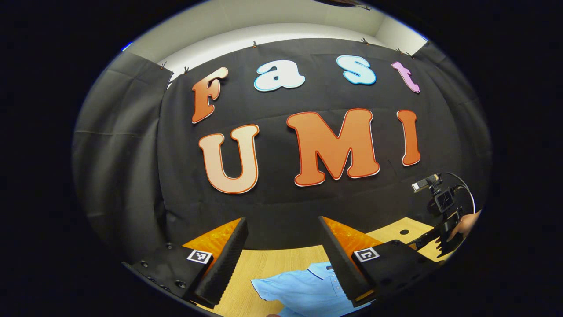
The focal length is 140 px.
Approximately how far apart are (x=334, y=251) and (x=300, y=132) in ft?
1.681

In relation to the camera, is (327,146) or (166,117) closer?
(327,146)

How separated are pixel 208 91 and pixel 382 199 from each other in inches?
44.44

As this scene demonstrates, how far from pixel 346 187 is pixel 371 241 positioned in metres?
0.494

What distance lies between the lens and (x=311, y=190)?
54.7cm

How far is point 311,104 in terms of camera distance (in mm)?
547

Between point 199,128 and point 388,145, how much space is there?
3.113 ft

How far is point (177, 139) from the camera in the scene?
66.2cm

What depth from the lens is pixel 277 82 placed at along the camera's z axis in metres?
0.575

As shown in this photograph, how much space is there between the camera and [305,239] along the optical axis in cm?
56.9

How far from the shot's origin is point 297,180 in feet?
1.806

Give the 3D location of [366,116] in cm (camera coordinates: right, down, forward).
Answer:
(37.2, -22.7, 50.5)

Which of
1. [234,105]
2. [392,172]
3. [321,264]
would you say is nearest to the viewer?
[321,264]

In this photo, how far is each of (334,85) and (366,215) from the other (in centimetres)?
70.4

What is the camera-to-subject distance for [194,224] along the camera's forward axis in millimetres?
617

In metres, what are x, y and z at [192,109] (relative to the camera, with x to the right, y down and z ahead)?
(-0.536, -0.357, 0.677)

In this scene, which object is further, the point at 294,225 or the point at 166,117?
the point at 166,117

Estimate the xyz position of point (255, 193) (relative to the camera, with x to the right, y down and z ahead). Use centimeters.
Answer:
(-10.9, 15.8, 58.7)

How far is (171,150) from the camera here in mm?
655

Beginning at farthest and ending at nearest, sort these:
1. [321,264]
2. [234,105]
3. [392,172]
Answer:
[234,105], [392,172], [321,264]

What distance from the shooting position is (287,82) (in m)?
0.564

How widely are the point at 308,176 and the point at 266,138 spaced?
0.807 feet
